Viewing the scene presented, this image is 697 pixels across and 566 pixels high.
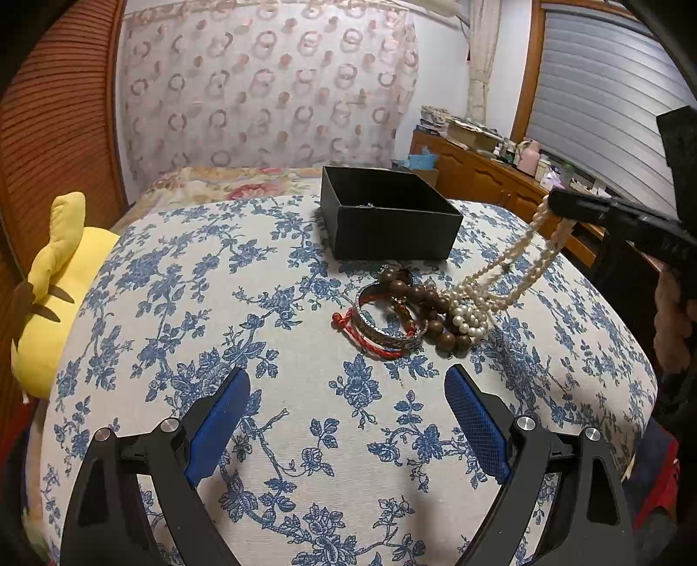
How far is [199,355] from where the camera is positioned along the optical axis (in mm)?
158

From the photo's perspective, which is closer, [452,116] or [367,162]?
[452,116]

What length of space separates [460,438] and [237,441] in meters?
0.13

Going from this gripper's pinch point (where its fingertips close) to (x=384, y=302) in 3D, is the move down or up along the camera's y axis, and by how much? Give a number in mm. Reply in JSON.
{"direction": "up", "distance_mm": 30}

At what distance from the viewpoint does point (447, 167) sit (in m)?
1.72

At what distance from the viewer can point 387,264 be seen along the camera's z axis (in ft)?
0.86

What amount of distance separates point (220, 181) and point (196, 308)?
1190mm

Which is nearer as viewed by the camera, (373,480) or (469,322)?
(373,480)

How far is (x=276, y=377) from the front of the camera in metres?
0.16

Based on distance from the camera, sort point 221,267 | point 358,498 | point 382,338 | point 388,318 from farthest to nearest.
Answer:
point 221,267 → point 388,318 → point 382,338 → point 358,498

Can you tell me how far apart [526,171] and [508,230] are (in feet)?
4.73

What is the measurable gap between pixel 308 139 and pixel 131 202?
1.57m

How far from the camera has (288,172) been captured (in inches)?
49.38

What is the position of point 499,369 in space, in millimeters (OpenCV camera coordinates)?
(117, 57, 180)

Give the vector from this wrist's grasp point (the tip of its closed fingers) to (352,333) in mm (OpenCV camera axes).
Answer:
(3, -9, 55)

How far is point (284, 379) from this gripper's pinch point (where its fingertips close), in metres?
0.05

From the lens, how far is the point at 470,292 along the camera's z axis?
206 millimetres

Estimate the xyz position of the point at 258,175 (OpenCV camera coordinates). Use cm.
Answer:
(-45.4, -61.2, 120.2)

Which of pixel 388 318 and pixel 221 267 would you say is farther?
pixel 221 267

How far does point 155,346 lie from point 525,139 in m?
2.28

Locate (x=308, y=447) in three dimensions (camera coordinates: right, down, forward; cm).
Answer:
(-2.2, 8.2, 12.8)

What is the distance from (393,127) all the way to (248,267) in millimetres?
2203

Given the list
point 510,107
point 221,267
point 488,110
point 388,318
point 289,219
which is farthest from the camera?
point 488,110

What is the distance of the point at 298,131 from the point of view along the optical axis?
5.726 ft

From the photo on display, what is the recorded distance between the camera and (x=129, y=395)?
123 millimetres

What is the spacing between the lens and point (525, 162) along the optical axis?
50.52 inches

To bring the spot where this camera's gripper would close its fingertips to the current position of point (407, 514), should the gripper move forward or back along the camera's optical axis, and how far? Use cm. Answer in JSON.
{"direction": "back", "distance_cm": 2.8}
